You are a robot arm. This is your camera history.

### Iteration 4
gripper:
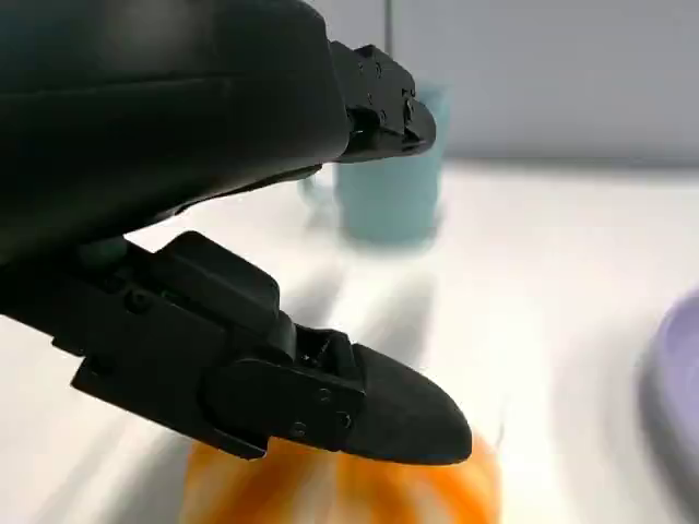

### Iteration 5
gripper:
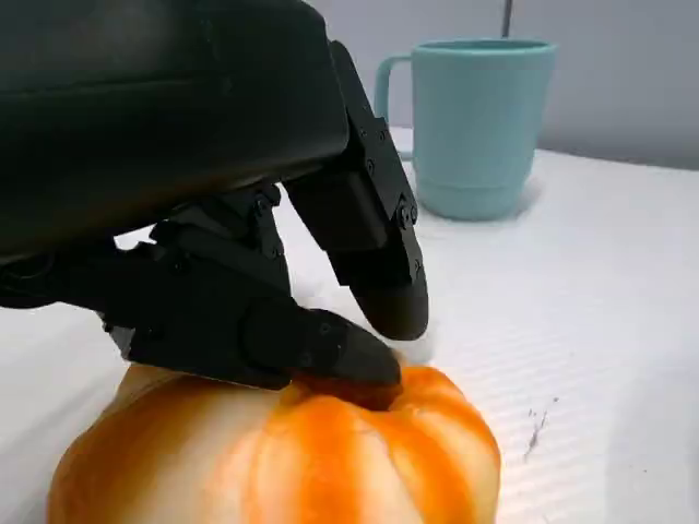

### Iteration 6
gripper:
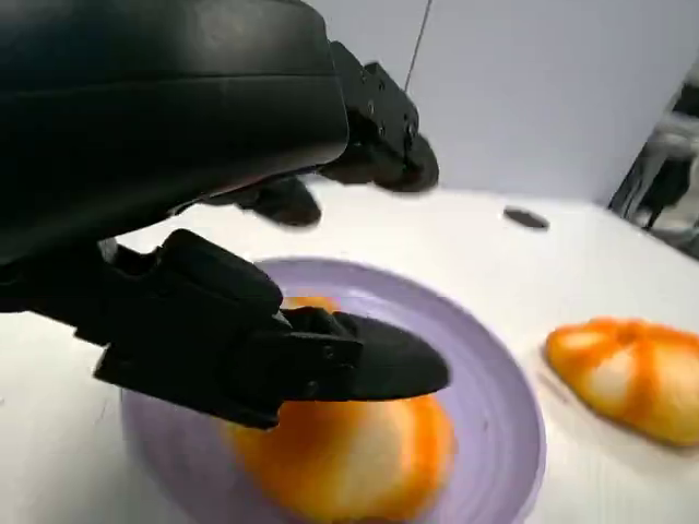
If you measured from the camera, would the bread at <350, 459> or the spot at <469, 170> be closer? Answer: The bread at <350, 459>
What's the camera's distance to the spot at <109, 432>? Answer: ~18.6 cm
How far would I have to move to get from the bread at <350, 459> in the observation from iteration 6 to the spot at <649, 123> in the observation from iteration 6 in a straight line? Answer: ~52.3 cm
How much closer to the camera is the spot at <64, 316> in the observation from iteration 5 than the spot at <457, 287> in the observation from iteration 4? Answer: 6.9 cm
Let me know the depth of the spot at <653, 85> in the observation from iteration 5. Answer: ~35.2 cm
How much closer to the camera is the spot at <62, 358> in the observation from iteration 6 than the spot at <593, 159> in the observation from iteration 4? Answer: 19.2 cm
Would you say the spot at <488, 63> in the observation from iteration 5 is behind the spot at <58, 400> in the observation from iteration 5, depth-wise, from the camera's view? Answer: Yes
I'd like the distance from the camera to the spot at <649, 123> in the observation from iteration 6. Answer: ~47.9 cm
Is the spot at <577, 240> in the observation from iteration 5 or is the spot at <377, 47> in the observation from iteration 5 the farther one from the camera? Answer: The spot at <377, 47> in the observation from iteration 5
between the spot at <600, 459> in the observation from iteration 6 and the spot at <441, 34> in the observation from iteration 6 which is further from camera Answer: The spot at <441, 34> in the observation from iteration 6
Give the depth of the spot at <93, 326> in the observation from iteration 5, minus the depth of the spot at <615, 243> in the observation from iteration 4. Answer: -10.5 cm
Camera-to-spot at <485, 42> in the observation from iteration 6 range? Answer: ~39.9 cm
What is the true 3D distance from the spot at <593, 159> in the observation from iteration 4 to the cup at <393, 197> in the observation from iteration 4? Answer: ~23.6 cm
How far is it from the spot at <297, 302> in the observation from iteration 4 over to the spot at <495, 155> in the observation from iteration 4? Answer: ~27.7 cm
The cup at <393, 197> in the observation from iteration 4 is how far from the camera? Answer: ~29.6 cm
